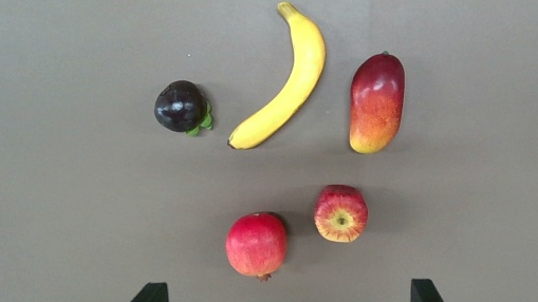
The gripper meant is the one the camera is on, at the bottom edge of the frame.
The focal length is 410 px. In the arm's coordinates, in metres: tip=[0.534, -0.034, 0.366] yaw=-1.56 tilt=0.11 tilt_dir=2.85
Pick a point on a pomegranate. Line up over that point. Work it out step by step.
Pomegranate: at (257, 237)
Going straight down, the gripper lands at: (319, 128)
Gap right in the image: about -0.075 m
Gap up in the image: about -0.122 m
Image right, in the arm's axes = (cos(yaw), sin(yaw)) = (cos(-1.56), sin(-1.56)) = (0.011, -1.000)
Image up, in the arm's axes = (-sin(yaw), cos(yaw)) = (1.000, 0.011)
Move = gap right * image right + gap up * image up = -0.075 * (0.011, -1.000) + (-0.122) * (1.000, 0.011) = (-0.123, 0.074) m
New position = tip + move = (0.534, -0.034) + (-0.123, 0.074) = (0.411, 0.040) m
Length of the move = sqrt((-0.123)^2 + 0.074^2) = 0.144 m
Lined up before the move (within 0.02 m)? 0.144 >= 0.02, so no
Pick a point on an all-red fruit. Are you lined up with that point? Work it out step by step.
All-red fruit: at (341, 212)
Going straight down, the gripper lands at: (319, 128)
Gap right in the image: about 0.026 m
Gap up in the image: about -0.091 m
Image right, in the arm's axes = (cos(yaw), sin(yaw)) = (cos(-1.56), sin(-1.56)) = (0.011, -1.000)
Image up, in the arm's axes = (-sin(yaw), cos(yaw)) = (1.000, 0.011)
Move = gap right * image right + gap up * image up = 0.026 * (0.011, -1.000) + (-0.091) * (1.000, 0.011) = (-0.091, -0.027) m
New position = tip + move = (0.534, -0.034) + (-0.091, -0.027) = (0.443, -0.061) m
Length of the move = sqrt((-0.091)^2 + (-0.027)^2) = 0.095 m
Lined up (within 0.02 m)? 0.095 >= 0.02, so no
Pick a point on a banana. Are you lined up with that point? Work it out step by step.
Banana: at (259, 126)
Going straight down, the gripper lands at: (319, 128)
Gap right in the image: about -0.072 m
Gap up in the image: about 0.010 m
Image right, in the arm's axes = (cos(yaw), sin(yaw)) = (cos(-1.56), sin(-1.56)) = (0.011, -1.000)
Image up, in the arm's axes = (-sin(yaw), cos(yaw)) = (1.000, 0.011)
Move = gap right * image right + gap up * image up = -0.072 * (0.011, -1.000) + 0.010 * (1.000, 0.011) = (0.009, 0.072) m
New position = tip + move = (0.534, -0.034) + (0.009, 0.072) = (0.543, 0.038) m
Length of the move = sqrt(0.009^2 + 0.072^2) = 0.073 m
Lined up (within 0.02 m)? 0.073 >= 0.02, so no
